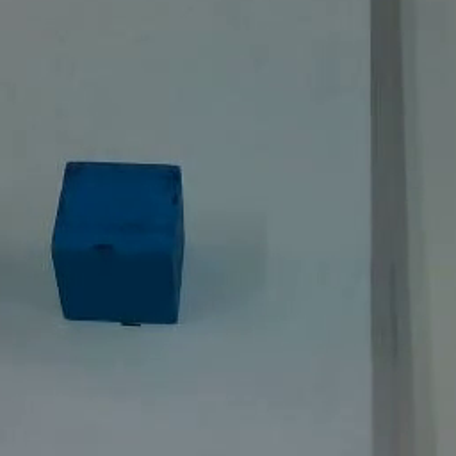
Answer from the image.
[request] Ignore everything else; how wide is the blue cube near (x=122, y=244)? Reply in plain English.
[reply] The breadth of the blue cube near (x=122, y=244) is about 53 millimeters.
